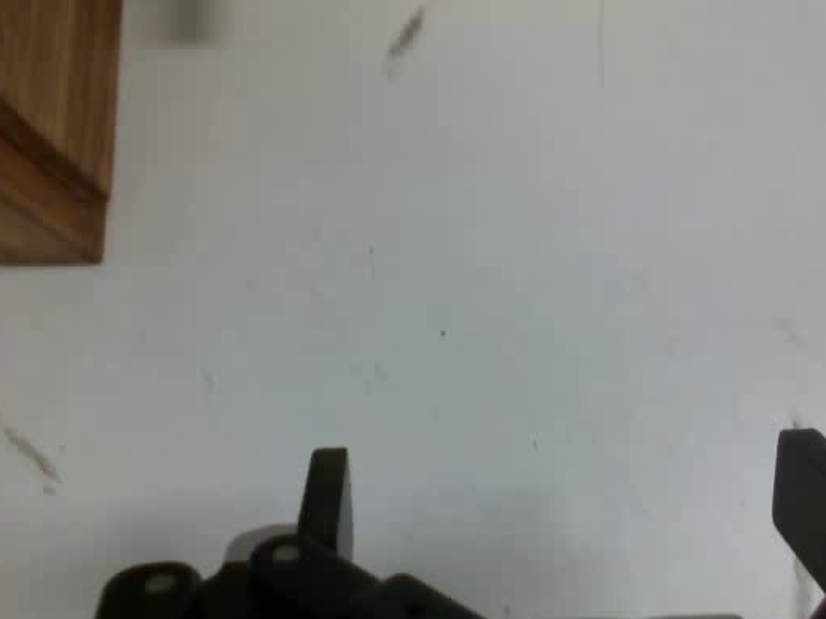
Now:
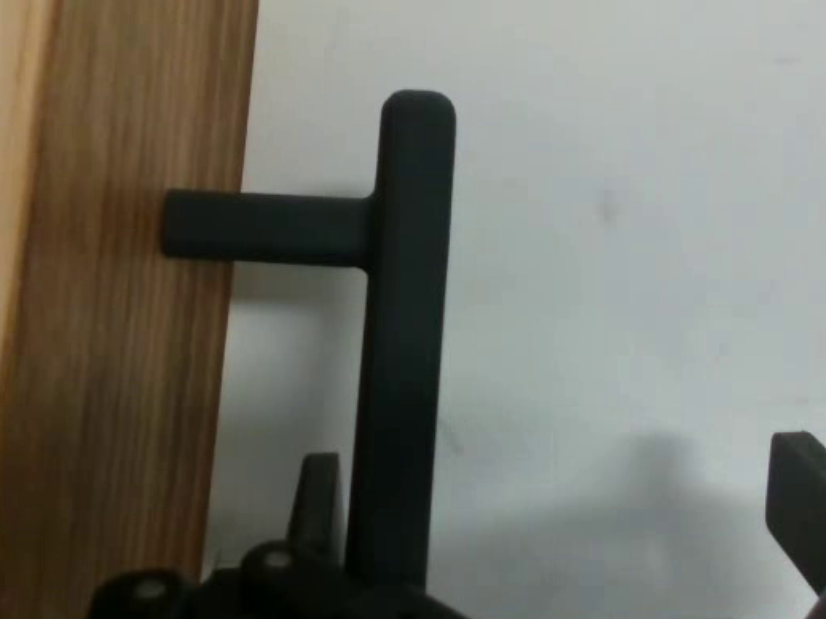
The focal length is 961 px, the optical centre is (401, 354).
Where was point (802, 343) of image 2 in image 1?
out of view
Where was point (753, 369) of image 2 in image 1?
out of view
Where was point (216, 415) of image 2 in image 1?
out of view
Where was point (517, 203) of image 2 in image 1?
out of view
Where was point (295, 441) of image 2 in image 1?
out of view
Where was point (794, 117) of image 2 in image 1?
out of view
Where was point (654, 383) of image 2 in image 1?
out of view
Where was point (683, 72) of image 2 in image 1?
out of view
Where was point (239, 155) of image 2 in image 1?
out of view
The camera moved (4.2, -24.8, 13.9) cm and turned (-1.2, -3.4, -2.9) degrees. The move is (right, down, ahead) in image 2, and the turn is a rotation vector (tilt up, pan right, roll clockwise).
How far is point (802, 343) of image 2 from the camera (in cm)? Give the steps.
Match in image 1: out of view, so can't triangulate
Depth by eye ≈ 22.8 cm
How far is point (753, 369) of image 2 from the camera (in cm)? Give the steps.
Match in image 1: out of view, so can't triangulate
Depth by eye ≈ 22.8 cm
